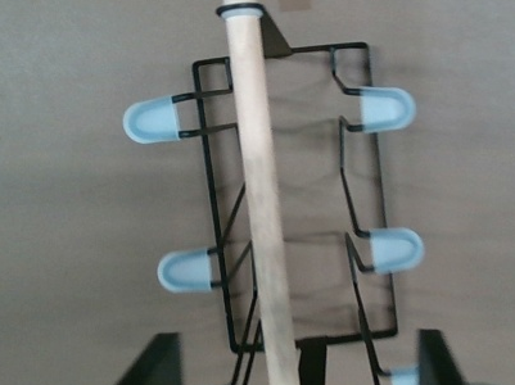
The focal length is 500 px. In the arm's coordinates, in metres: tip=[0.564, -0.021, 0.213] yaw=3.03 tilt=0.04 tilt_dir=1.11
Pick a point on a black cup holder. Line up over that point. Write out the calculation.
Black cup holder: at (302, 208)
Spot straight below the gripper: (321, 206)
Gap right in the image ≈ -0.015 m
Gap up in the image ≈ -0.001 m
Image right, in the arm's axes = (cos(yaw), sin(yaw)) = (cos(3.03), sin(3.03)) = (-0.994, 0.111)
Image up, in the arm's axes = (-sin(yaw), cos(yaw)) = (-0.111, -0.994)
Move = gap right × image right + gap up × image up = -0.015 × (-0.994, 0.111) + (-0.001) × (-0.111, -0.994) = (0.015, -0.001) m
Target = tip + move = (0.564, -0.021) + (0.015, -0.001) = (0.579, -0.022) m
Length of the move = √(0.015² + (-0.001)²) = 0.015 m
Lined up before moving (within 0.02 m)? 0.015 < 0.02, so yes
